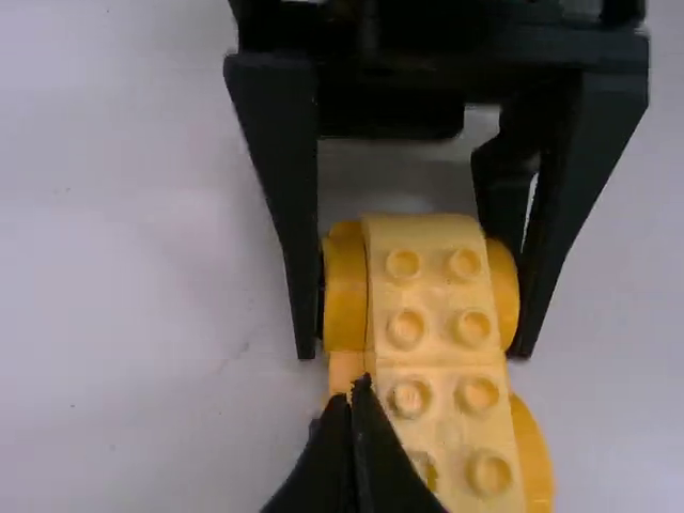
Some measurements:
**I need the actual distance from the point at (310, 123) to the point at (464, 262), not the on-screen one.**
2.0 in

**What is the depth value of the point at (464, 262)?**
4.1 in

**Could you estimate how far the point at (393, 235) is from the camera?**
4.1 in

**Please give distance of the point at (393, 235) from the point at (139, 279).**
3.4 in

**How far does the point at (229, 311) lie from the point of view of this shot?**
5.4 in

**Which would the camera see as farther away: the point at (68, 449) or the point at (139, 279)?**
The point at (139, 279)

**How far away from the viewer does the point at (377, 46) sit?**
3.5 in

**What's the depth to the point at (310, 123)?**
3.6 in

